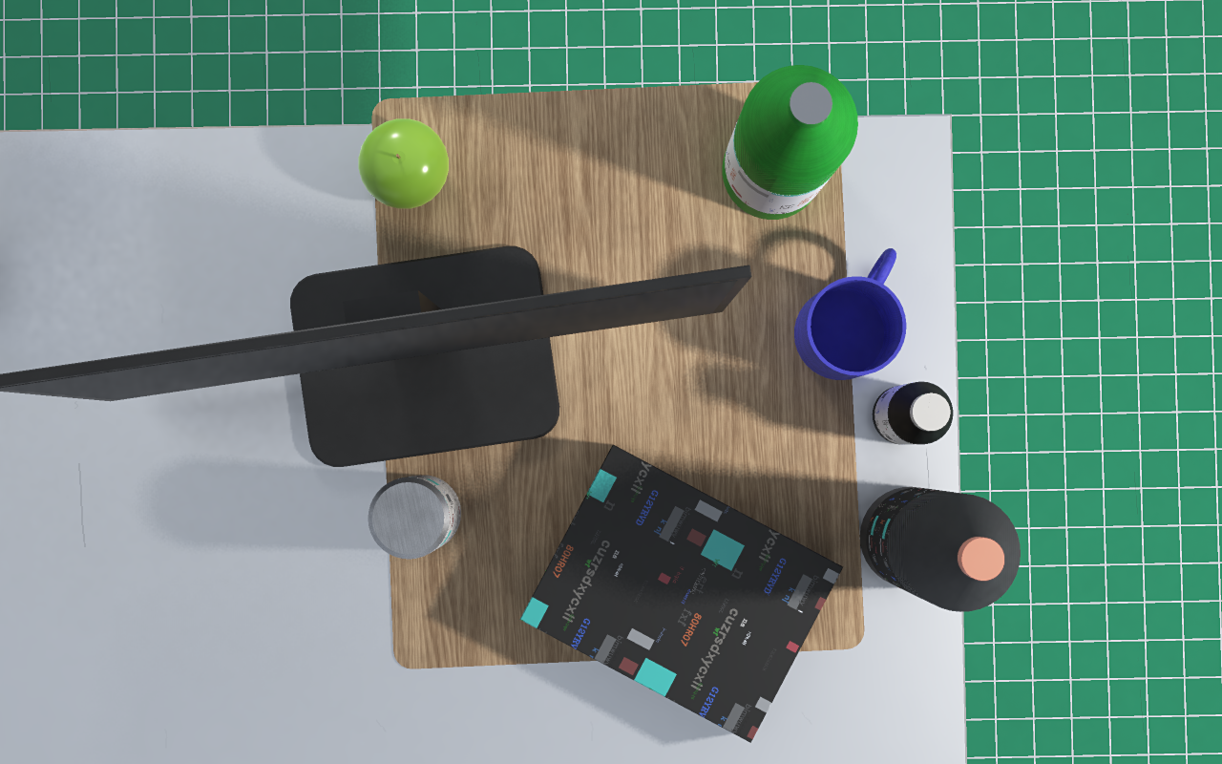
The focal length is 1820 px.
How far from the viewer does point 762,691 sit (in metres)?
1.523

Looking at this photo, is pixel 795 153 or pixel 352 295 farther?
pixel 352 295

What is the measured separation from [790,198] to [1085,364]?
994 millimetres

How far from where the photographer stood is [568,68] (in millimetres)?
2341

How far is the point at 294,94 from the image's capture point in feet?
7.677

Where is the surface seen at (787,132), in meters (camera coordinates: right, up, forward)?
(0.128, 0.181, 1.321)

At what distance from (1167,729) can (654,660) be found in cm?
105.5

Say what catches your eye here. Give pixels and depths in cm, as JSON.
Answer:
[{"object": "mug", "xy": [853, 325], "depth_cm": 159.0}]

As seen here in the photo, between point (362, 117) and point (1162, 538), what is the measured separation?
3.793 ft

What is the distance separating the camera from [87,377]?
4.011ft

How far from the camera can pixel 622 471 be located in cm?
153.0

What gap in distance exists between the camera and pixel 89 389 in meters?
1.330

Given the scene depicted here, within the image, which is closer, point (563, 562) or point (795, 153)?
point (795, 153)

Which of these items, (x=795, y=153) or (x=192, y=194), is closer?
(x=795, y=153)

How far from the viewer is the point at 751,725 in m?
1.522

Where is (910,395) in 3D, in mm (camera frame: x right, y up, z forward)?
(242, -11, 1473)

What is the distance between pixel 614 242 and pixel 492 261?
108 mm

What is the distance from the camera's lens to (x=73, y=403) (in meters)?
1.592
